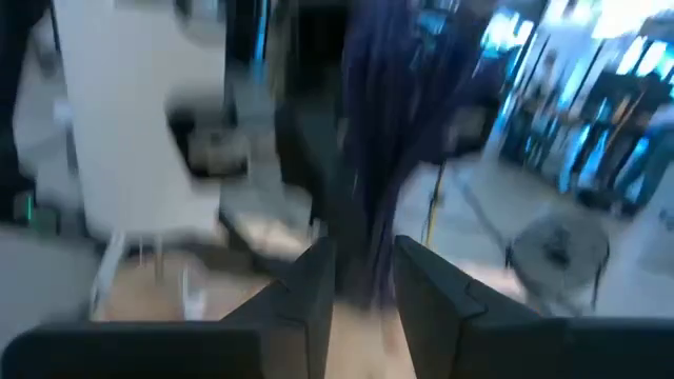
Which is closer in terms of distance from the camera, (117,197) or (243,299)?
(117,197)

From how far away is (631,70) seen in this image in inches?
145.59

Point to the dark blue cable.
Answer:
(379,158)

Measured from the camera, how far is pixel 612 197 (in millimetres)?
3779

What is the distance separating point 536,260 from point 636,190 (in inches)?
108.60

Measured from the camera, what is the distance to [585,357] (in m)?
0.037

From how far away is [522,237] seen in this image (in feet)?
6.882

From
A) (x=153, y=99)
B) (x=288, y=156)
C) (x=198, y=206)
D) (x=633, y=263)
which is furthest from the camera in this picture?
(x=633, y=263)

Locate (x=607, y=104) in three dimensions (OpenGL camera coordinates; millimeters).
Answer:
(3107, 989, -3844)

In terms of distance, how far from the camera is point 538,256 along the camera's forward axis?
2081mm

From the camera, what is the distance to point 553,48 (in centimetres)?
409.7

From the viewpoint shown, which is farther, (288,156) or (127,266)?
(127,266)

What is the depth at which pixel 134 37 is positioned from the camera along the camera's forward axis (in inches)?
11.29

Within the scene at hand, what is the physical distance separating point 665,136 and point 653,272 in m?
1.739

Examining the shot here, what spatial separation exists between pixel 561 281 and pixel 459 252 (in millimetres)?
621

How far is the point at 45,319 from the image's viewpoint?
1.491 ft

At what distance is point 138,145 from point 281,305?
1.130 feet

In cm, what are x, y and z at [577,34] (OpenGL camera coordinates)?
(284.7, 183.7, -394.8)
